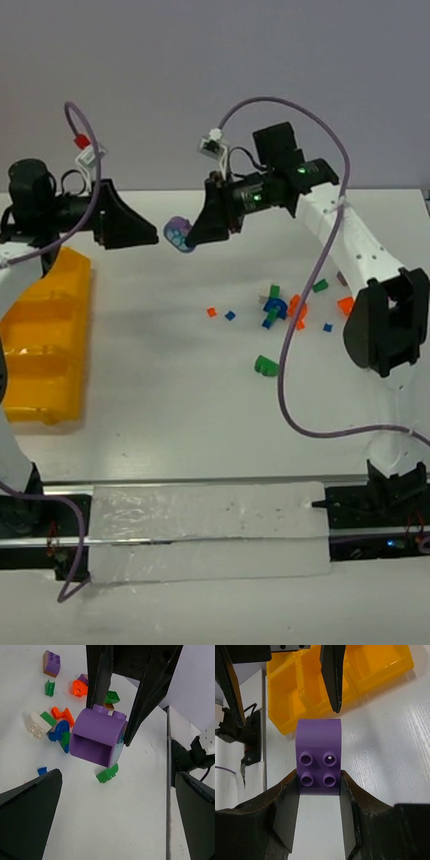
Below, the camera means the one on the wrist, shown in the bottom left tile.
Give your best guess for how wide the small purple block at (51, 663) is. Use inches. Around 1.5 in, I'd say.
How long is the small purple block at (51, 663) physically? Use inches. I make the small purple block at (51, 663) about 2.3 in.
